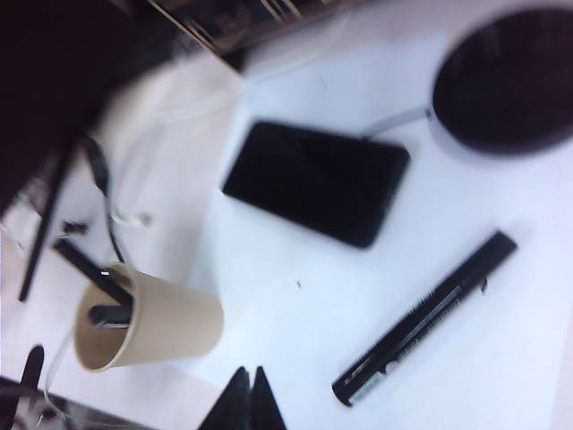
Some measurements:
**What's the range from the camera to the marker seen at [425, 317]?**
23.7 cm

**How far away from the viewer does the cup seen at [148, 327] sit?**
27.8 cm

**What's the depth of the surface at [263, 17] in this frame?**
35.1 cm

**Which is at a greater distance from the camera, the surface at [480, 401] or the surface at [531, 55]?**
The surface at [531, 55]

